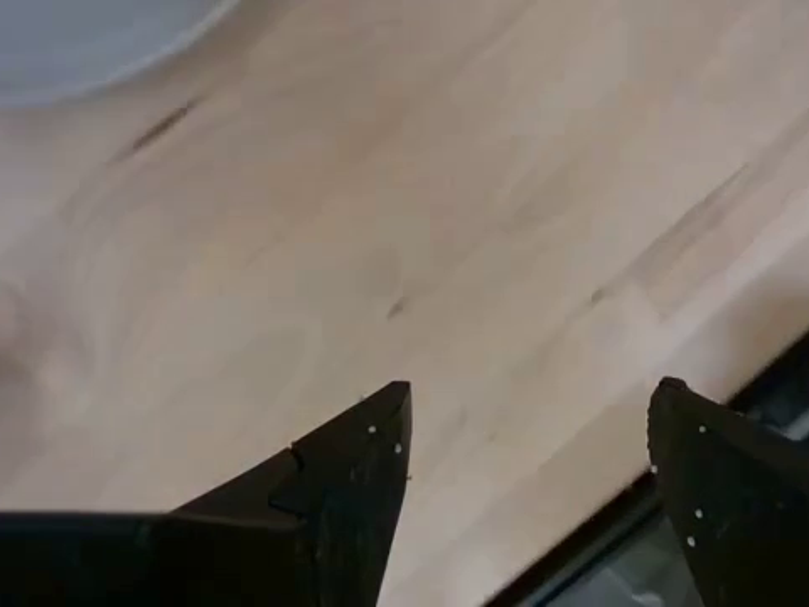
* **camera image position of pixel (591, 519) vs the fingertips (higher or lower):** Lower.
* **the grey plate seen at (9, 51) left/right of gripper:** Left.
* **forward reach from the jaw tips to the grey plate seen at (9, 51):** 0.045 m.
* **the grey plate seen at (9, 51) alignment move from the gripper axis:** 0.118 m to the left, 0.069 m up.
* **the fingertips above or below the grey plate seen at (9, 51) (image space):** Below.
